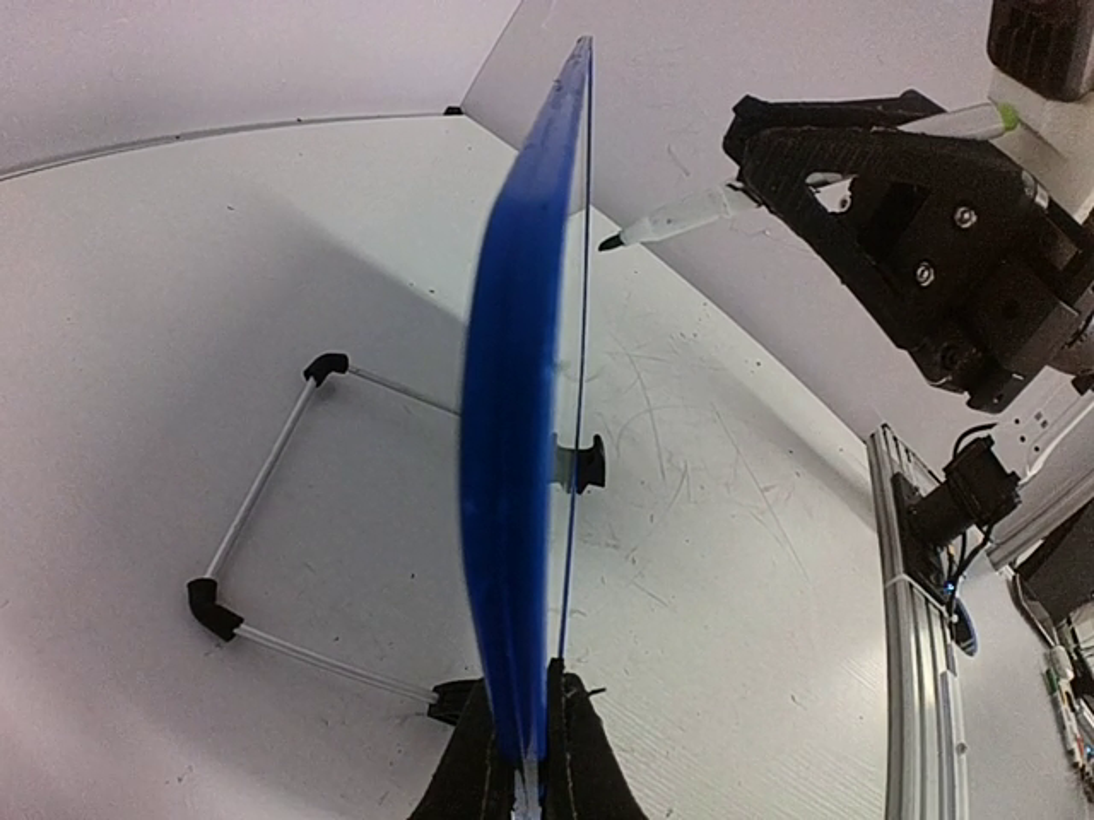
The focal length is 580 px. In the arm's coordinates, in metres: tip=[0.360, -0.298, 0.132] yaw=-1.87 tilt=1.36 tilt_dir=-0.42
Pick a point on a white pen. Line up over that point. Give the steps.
White pen: pixel (985, 120)
Spot straight below the gripper: (355, 796)
Offset right in the picture ~ 0.074 m
Offset up in the picture ~ 0.104 m
Picture right, in the arm's axes = (cos(yaw), sin(yaw)) = (cos(-1.87), sin(-1.87)) = (-0.295, -0.956)
Picture up, in the arm's axes = (-sin(yaw), cos(yaw)) = (0.956, -0.295)
Move = offset right * picture right + offset up * picture up = 0.074 * (-0.295, -0.956) + 0.104 * (0.956, -0.295) = (0.078, -0.101) m
Target = tip + move = (0.360, -0.298) + (0.078, -0.101) = (0.438, -0.399) m
Distance to move = sqrt(0.078**2 + (-0.101)**2) = 0.128 m
Lined up already (within 0.02 m)? 0.128 >= 0.02, so no
